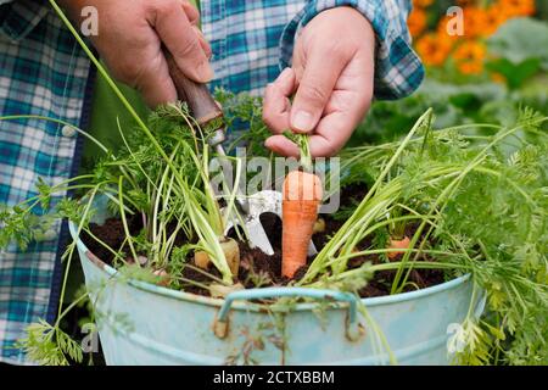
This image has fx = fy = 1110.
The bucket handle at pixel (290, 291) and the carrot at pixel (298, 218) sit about 18 centimeters from each other.
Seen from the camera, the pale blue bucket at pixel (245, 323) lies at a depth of 94 centimeters.
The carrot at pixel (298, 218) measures 3 centimeters across.
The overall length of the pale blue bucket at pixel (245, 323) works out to 33 centimeters.
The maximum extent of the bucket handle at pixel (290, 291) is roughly 11 centimeters.
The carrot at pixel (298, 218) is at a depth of 108 centimeters.
